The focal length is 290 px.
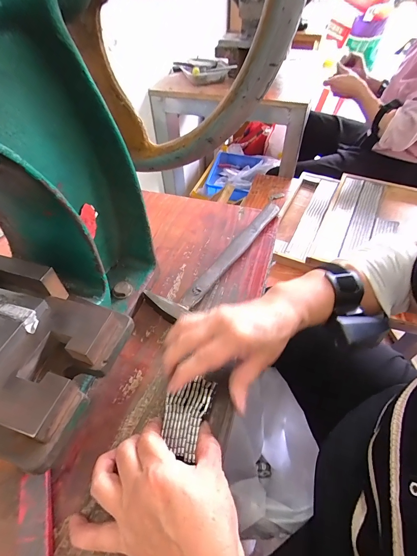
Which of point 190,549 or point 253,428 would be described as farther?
point 253,428

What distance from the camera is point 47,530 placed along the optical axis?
225 millimetres

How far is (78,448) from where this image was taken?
275 millimetres

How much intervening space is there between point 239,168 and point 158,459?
152.6cm

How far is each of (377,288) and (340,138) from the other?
1149mm

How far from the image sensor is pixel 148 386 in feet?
1.018

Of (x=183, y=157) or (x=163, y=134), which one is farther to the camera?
(x=163, y=134)

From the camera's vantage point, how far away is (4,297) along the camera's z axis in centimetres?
24.9

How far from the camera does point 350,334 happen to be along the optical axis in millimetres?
286

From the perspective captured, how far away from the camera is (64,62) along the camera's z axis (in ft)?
0.745

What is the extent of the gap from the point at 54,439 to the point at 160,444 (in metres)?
0.078

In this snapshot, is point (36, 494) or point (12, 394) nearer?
point (12, 394)

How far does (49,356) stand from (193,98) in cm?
92.3

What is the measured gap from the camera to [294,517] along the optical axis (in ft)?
1.595

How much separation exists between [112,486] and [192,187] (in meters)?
1.238

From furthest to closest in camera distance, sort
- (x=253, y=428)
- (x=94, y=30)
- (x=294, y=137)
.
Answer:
(x=294, y=137), (x=253, y=428), (x=94, y=30)

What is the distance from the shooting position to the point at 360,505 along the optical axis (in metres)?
0.317

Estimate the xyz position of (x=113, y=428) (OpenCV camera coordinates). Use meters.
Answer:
(-0.093, 0.149, 0.285)

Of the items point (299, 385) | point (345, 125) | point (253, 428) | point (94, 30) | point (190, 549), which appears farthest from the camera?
point (345, 125)

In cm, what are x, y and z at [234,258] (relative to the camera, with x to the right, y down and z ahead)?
(3.8, -2.9, 41.6)

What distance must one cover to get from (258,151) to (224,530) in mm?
1841

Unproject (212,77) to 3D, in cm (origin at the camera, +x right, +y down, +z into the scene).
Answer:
(1.4, -65.4, 93.8)

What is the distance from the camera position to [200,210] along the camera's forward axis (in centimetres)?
50.3
